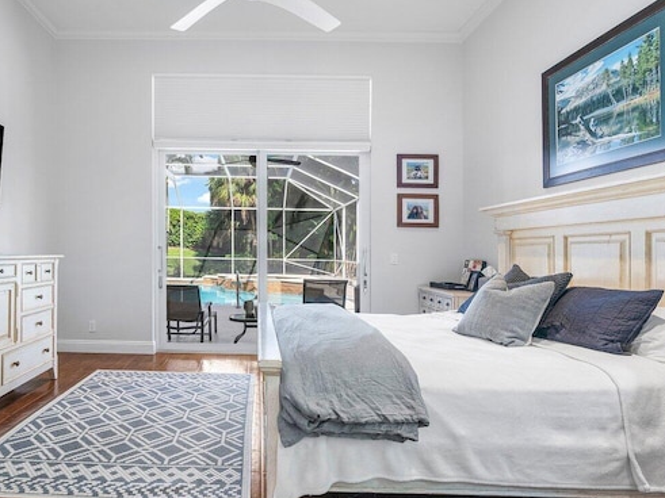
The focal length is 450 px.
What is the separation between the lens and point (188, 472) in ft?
6.92

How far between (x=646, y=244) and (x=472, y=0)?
2.81 meters

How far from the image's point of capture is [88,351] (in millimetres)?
4419

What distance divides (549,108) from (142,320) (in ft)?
13.2

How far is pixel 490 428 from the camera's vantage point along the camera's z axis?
1.76 metres

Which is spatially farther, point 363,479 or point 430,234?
point 430,234

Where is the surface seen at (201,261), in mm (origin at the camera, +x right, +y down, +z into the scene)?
(-1397, 138, 4702)

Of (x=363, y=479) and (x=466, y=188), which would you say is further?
(x=466, y=188)

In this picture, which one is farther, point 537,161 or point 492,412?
point 537,161

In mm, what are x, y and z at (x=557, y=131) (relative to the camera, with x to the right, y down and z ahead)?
(1535, -803, 3297)

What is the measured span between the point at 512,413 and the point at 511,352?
16.4 inches

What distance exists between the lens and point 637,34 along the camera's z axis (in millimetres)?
2650

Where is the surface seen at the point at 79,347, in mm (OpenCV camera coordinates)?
(-2586, 1002, 4408)

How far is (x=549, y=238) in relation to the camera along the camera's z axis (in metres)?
3.18

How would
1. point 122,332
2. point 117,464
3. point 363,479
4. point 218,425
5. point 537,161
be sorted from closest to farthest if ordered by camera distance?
1. point 363,479
2. point 117,464
3. point 218,425
4. point 537,161
5. point 122,332

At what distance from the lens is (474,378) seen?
182cm

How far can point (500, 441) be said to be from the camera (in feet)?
5.79

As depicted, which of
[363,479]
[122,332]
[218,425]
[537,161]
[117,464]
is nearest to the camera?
[363,479]

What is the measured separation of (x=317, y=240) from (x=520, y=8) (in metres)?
2.67

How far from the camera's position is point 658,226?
237 cm

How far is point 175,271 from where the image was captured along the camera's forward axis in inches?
183

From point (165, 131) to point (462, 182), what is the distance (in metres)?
3.09

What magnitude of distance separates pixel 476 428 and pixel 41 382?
11.0 feet
